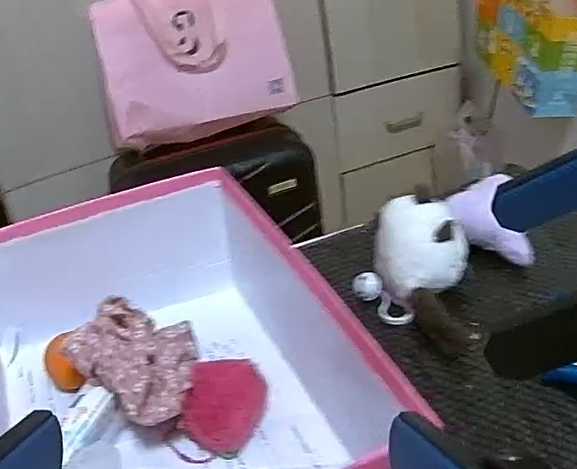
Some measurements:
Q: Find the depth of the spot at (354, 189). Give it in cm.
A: 146.3
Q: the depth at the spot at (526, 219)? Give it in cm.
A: 20.9
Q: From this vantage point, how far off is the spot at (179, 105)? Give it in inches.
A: 41.1
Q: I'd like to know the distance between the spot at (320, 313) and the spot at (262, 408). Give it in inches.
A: 3.4
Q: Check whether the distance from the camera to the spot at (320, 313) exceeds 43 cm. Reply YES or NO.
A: NO
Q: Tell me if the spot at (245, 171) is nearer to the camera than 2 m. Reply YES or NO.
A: YES
